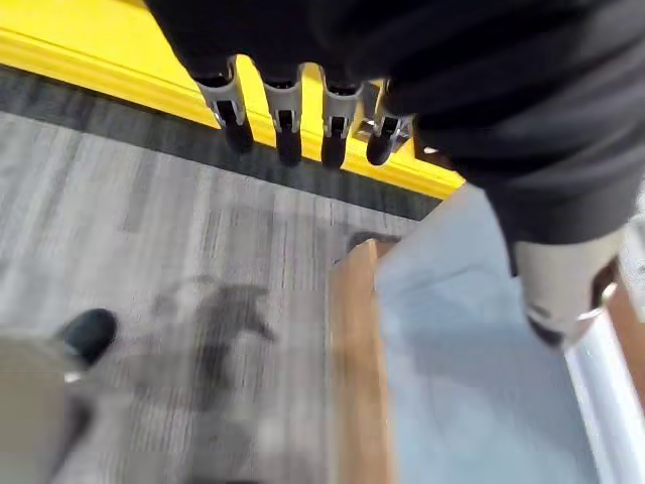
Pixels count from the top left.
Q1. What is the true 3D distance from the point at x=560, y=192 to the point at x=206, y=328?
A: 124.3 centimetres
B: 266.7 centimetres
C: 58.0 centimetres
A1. C

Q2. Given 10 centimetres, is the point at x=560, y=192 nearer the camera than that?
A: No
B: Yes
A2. B

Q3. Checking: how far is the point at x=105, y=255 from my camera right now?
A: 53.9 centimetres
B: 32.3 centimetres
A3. A

